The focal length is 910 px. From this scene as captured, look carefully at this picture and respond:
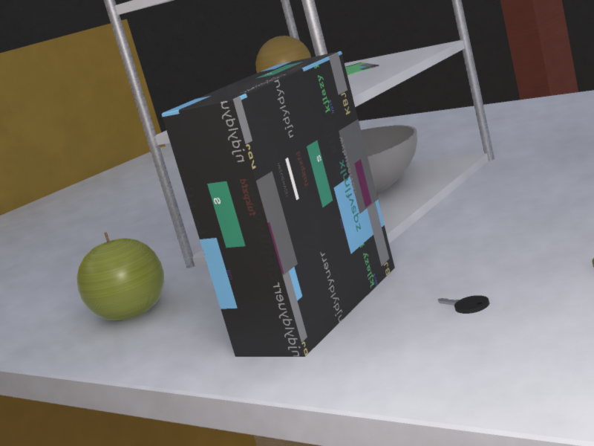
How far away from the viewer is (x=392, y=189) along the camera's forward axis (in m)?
1.05

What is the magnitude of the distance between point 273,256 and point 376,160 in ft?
1.14

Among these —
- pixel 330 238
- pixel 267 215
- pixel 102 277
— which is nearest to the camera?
pixel 267 215

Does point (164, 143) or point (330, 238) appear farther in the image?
point (164, 143)

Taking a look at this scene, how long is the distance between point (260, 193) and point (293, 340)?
0.12 meters

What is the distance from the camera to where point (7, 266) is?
48.82 inches

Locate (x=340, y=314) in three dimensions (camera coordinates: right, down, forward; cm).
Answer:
(3.5, 7.4, 73.1)

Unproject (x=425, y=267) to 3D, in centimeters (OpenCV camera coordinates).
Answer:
(11.3, 3.9, 80.3)

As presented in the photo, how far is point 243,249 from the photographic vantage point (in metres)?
0.68

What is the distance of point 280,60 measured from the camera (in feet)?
3.21

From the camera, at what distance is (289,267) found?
2.212 feet

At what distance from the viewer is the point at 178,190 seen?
1437 mm

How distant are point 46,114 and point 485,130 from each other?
959 millimetres

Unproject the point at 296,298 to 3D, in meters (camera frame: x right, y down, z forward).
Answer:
(0.000, 0.056, 0.679)

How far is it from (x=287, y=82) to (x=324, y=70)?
6.0cm

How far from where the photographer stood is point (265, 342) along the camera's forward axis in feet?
2.29

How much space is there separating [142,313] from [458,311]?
1.080ft

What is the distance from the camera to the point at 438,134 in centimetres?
133.0

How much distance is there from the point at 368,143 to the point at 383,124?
393mm

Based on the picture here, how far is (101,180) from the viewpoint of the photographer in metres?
1.74

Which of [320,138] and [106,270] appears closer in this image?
[320,138]

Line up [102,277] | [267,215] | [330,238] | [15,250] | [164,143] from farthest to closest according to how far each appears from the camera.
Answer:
[15,250] > [164,143] > [102,277] > [330,238] > [267,215]
